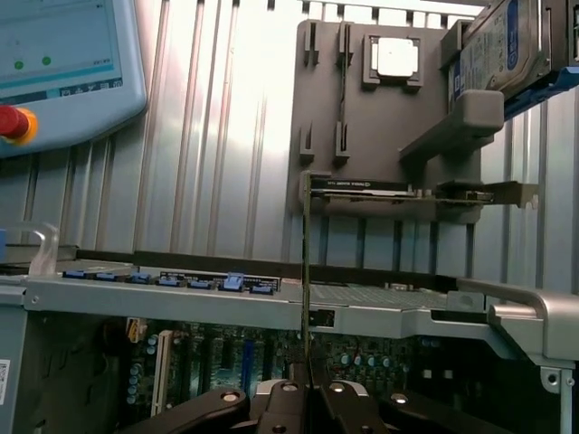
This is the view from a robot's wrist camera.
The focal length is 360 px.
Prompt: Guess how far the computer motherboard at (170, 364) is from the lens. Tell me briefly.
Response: Looks like 350mm.

